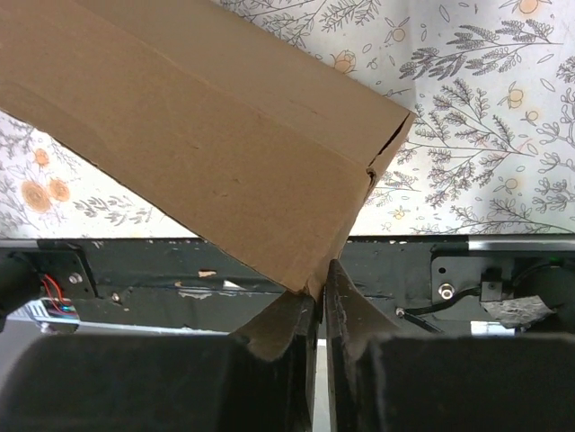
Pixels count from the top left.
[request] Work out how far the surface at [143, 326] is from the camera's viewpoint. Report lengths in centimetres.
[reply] ~51.3 cm.
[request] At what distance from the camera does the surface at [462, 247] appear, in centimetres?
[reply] ~33.3 cm.
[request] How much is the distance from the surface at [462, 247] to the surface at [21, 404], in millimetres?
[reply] ~349 mm.
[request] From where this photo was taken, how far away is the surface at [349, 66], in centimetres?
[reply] ~30.8 cm.
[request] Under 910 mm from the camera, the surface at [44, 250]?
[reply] Yes.
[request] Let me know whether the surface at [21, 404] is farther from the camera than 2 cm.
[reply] Yes.
